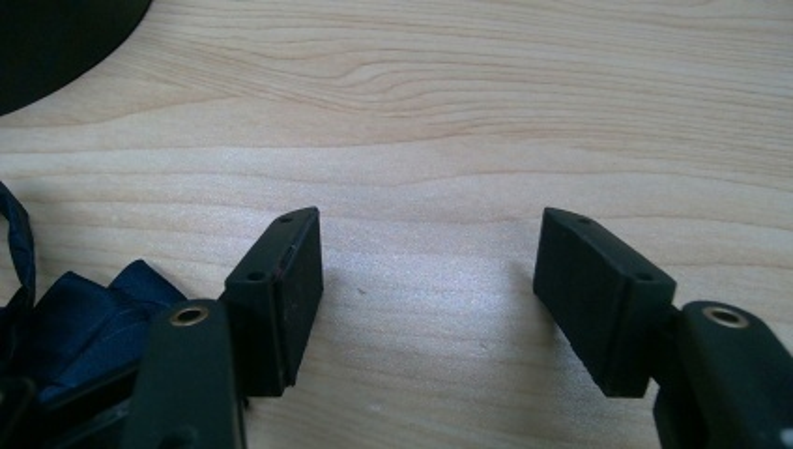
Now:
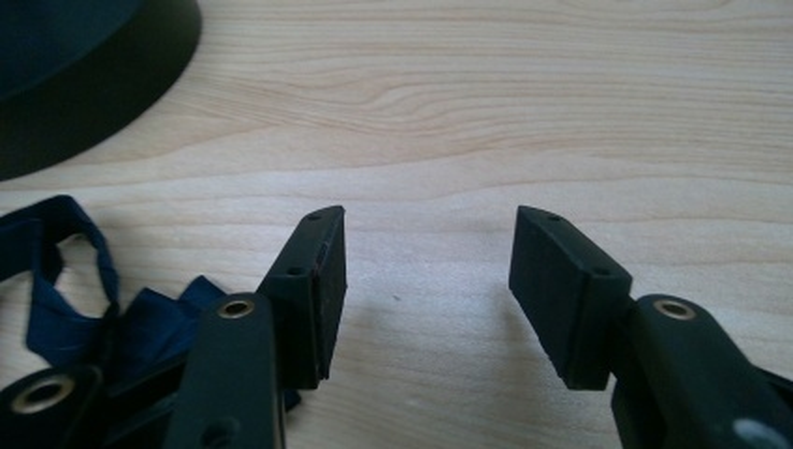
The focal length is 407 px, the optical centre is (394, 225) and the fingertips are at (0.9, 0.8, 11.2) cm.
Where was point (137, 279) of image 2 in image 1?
[62, 261]
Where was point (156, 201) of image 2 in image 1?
[92, 173]
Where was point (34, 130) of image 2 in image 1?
out of view
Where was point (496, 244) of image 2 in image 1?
[472, 236]
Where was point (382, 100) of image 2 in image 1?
[355, 76]
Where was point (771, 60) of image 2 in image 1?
[752, 61]
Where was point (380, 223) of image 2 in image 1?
[347, 209]
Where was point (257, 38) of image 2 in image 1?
[219, 1]
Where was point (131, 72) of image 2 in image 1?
[68, 24]
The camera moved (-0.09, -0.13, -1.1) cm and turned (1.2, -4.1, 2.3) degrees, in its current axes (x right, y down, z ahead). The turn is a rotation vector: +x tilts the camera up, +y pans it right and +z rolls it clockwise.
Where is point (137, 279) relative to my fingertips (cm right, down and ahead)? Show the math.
Match in image 1: (62, 261)
Lens distortion: small
With the camera's turn undone = (62, 261) rotated by (-1.2, 4.1, -2.3) degrees = (109, 280)
Parallax in x = 109 - 137 = -28 px
Pixels from centre = 109 - 394 = -285 px
Depth = (focal length * move right - pixels from centre * move ahead) / parallax = (407 * (-0.09) - (-285) * (-1.1)) / (-28) = (-36.63 - 313.5) / (-28) = -350.13 / (-28) = 12.5 cm
Right of the camera = (x - centre x) * depth / focal length = (137 - 394) * 12.5 / 407 = -7.9 cm
Down from the camera = (y - centre y) * depth / focal length = (279 - 225) * 12.5 / 407 = 1.7 cm
Offset = (right, down, depth) - fingertips = (-7.9, 1.7, 12.5) - (0.9, 0.8, 11.2) = (-8.8, 0.9, 1.3) cm
Would the fingertips close on that exact spot? no
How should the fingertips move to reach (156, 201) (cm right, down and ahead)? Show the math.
Match in image 1: (92, 173)
Lens distortion: small
With the camera's turn undone = (92, 173) rotated by (-1.2, 4.1, -2.3) degrees = (134, 195)
Parallax in x = 134 - 156 = -22 px
Pixels from centre = 134 - 394 = -260 px
Depth = (focal length * move right - pixels from centre * move ahead) / parallax = (407 * (-0.09) - (-260) * (-1.1)) / (-22) = (-36.63 - 286) / (-22) = -322.63 / (-22) = 14.7 cm
Right of the camera = (x - centre x) * depth / focal length = (156 - 394) * 14.7 / 407 = -8.6 cm
Down from the camera = (y - centre y) * depth / focal length = (201 - 225) * 14.7 / 407 = -0.9 cm
Offset = (right, down, depth) - fingertips = (-8.6, -0.9, 14.7) - (0.9, 0.8, 11.2) = (-9.5, -1.7, 3.5) cm
Would the fingertips close on that exact spot? no
